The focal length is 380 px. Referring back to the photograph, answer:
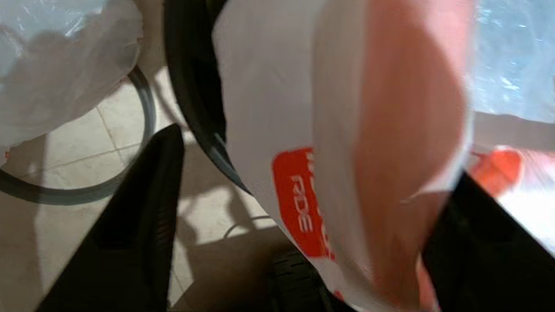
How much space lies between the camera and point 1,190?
51.0cm

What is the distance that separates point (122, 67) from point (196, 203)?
243 millimetres

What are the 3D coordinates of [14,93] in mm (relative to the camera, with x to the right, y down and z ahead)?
(-271, -64, 370)

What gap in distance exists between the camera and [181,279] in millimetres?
658

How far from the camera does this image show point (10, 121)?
14.95 inches

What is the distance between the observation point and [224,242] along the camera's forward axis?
633 mm

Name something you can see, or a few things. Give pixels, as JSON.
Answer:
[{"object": "bin", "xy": [186, 63]}]

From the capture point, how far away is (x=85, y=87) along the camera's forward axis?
0.405 meters

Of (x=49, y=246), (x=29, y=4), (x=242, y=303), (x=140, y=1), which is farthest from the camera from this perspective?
(x=242, y=303)

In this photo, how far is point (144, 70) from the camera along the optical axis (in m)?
0.483

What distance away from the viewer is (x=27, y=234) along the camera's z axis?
0.555 metres

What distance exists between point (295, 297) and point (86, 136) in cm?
37.1

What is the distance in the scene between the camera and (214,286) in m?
0.678

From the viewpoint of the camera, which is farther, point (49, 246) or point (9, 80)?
point (49, 246)

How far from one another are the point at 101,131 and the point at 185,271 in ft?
0.939

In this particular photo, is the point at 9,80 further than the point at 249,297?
No

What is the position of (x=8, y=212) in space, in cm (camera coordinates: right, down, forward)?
(-39.8, 8.4, 53.4)

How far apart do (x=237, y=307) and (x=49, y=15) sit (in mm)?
546
